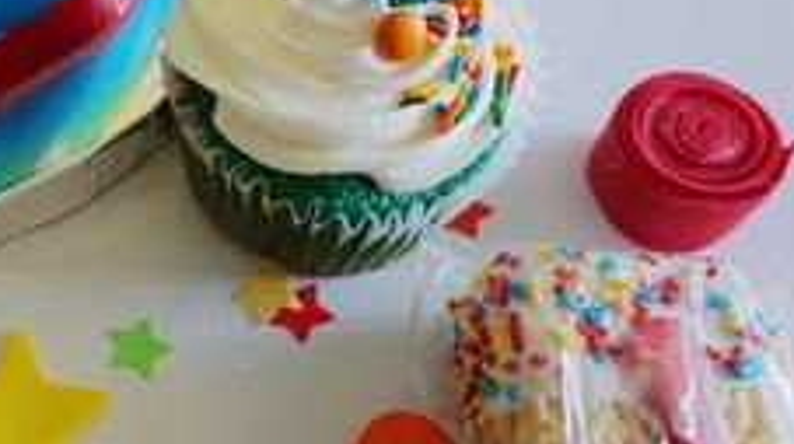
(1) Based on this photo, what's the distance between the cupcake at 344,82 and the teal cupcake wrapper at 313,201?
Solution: It's about 27 millimetres.
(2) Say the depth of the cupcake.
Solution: Maybe 520 millimetres.
